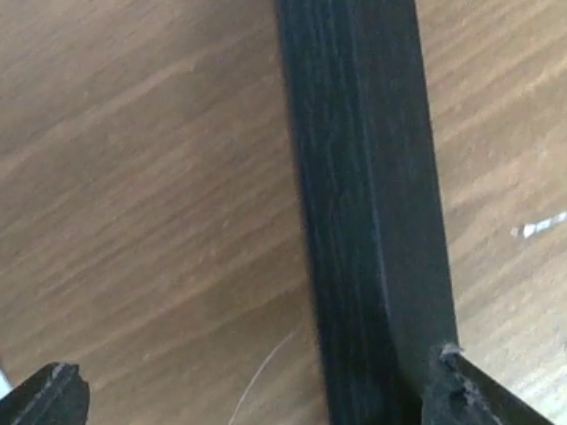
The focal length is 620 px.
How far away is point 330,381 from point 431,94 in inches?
2.20

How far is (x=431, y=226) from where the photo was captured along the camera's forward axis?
0.355ft

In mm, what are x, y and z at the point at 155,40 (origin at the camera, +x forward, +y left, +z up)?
(116, 25, 33)

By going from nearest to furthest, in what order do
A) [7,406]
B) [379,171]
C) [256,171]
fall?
1. [7,406]
2. [379,171]
3. [256,171]

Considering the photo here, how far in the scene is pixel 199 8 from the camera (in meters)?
0.12

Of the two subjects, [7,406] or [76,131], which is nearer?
[7,406]

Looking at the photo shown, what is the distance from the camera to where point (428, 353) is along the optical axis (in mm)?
107

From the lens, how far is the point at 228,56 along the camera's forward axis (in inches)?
4.61

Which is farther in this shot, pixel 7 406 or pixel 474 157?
pixel 474 157

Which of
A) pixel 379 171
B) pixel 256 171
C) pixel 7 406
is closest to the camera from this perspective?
pixel 7 406

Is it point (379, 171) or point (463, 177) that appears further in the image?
point (463, 177)

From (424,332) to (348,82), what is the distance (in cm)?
4.4

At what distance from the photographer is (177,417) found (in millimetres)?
122

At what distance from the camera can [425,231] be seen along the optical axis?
0.11 metres

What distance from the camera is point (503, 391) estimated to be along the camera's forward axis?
8.2cm

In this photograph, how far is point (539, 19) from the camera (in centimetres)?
11.8

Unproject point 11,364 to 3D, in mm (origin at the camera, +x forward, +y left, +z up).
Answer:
(120, 53, -30)

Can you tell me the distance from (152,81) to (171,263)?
35mm

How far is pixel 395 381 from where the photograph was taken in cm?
10.2

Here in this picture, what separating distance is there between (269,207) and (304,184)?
1.9cm

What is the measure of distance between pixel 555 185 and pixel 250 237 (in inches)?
2.31

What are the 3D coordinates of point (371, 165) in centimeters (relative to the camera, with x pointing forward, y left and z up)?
(9.7, -1.4, 0.7)
